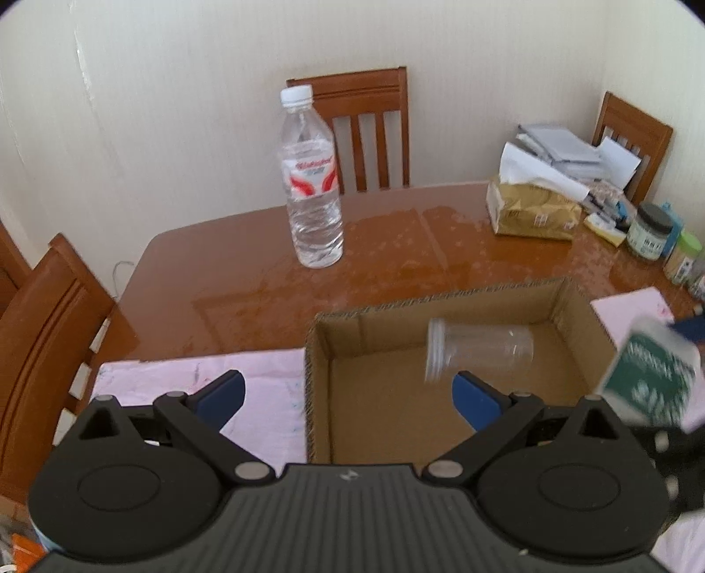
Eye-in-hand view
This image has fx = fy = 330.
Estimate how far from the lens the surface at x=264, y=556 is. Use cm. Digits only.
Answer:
3.7
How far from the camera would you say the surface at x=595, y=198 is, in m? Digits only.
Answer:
0.462
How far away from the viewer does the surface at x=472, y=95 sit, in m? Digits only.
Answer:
0.971
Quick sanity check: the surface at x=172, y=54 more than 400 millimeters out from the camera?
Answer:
yes
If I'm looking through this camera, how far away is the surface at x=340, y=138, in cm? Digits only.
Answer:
101.6
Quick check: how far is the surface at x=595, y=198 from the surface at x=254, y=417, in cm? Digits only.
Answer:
64.5
